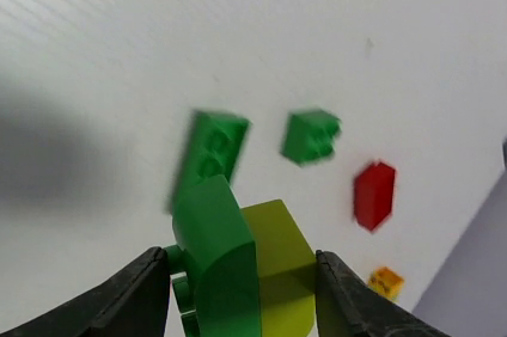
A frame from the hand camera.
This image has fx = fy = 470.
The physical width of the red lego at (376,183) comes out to 1.5in.
